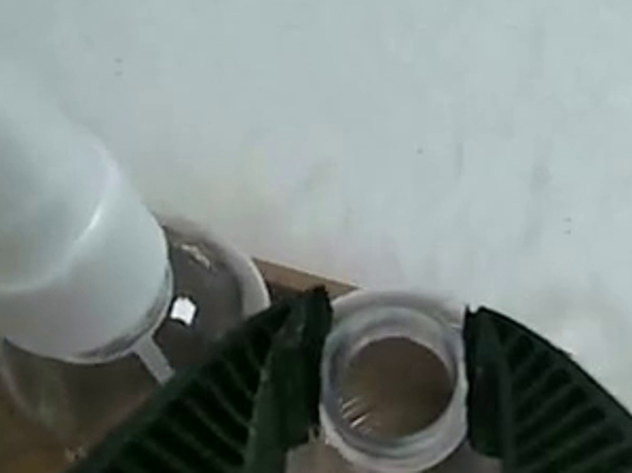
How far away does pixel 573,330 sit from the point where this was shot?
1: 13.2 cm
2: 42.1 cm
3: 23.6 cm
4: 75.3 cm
3
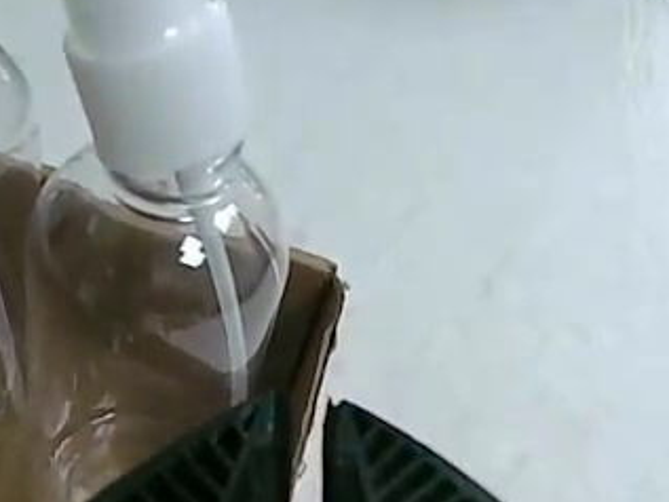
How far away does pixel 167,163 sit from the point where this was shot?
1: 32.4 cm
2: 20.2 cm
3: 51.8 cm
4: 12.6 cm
4
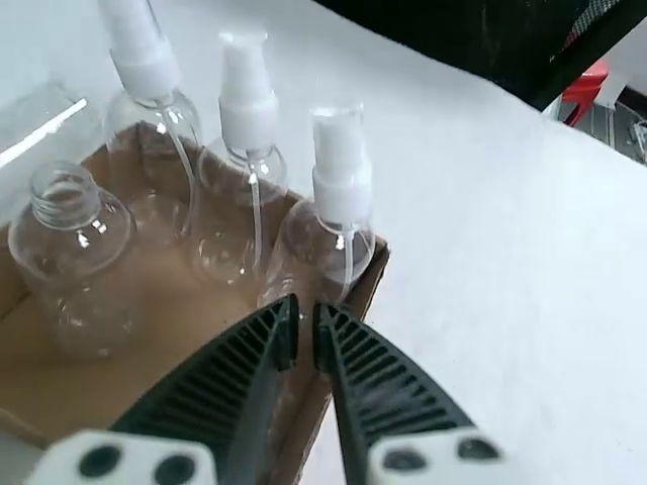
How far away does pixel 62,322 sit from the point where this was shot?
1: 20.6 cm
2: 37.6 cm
1
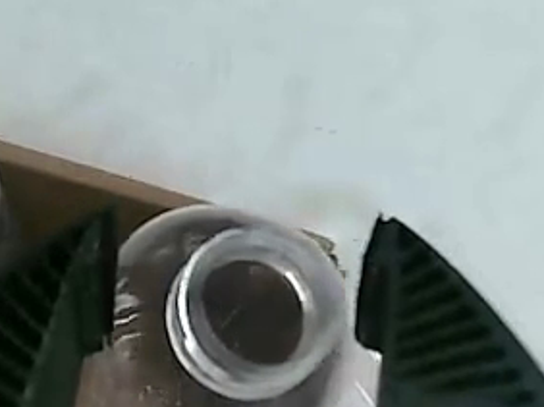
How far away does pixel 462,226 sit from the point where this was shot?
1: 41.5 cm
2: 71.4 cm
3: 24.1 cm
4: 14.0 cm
3
